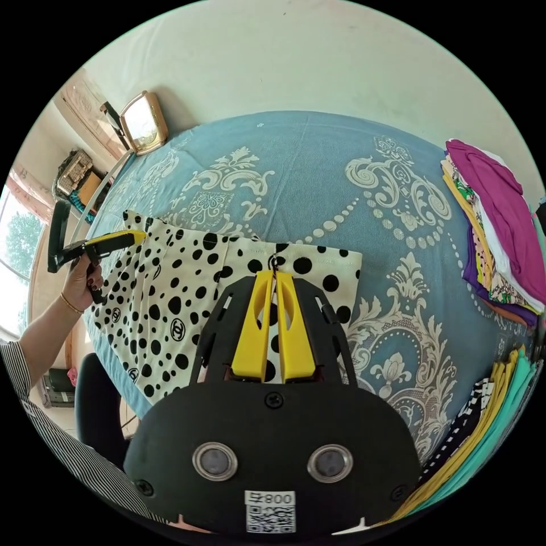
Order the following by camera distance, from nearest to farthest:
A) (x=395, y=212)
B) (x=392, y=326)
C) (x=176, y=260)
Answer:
(x=392, y=326)
(x=395, y=212)
(x=176, y=260)

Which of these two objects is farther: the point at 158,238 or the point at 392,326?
the point at 158,238

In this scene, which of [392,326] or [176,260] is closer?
[392,326]

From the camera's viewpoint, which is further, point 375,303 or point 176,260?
point 176,260

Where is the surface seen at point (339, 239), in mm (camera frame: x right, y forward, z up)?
(122, 280, 71)

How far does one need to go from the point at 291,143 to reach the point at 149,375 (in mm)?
748

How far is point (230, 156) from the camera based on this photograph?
435mm

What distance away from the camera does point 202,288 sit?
30.2cm

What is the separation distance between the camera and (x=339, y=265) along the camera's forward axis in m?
0.244

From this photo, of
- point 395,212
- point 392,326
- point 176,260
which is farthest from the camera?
point 176,260

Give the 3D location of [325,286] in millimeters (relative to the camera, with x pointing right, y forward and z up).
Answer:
(77, 237, -14)

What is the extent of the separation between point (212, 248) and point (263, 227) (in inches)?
4.66

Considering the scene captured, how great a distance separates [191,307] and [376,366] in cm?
35.4

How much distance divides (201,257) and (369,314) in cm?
34.2

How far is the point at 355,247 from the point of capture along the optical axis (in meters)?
0.268

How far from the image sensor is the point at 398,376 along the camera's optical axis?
18.7cm

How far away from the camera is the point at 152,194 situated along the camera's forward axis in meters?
0.497

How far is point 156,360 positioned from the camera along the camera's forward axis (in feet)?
0.902

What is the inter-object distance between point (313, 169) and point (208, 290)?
1.241 feet

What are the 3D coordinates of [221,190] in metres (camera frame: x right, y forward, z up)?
(-0.148, 0.390, 0.239)

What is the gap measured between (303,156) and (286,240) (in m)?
0.276

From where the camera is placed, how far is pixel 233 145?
455 millimetres

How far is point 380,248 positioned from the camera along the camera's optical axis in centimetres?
25.7
